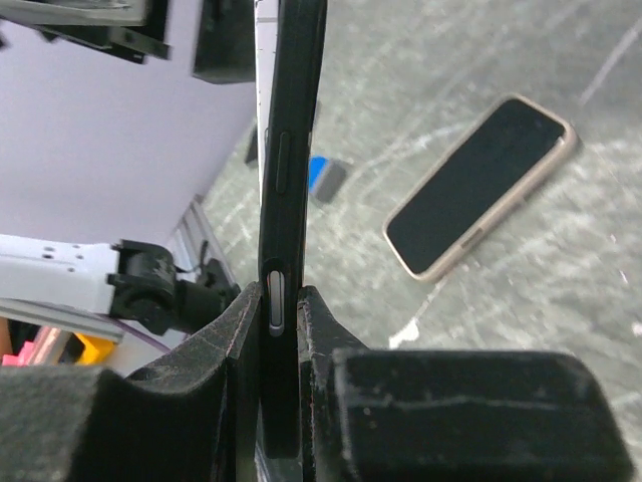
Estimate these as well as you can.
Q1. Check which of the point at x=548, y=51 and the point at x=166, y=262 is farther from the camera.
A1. the point at x=166, y=262

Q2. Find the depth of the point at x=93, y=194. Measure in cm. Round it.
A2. 70 centimetres

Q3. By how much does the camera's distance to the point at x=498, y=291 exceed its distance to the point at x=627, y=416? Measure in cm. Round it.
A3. 8 centimetres

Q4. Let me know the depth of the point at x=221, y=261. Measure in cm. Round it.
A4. 62 centimetres

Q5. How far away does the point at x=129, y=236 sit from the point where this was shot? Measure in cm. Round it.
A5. 76 centimetres

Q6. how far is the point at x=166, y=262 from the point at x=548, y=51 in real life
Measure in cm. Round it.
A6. 42 centimetres

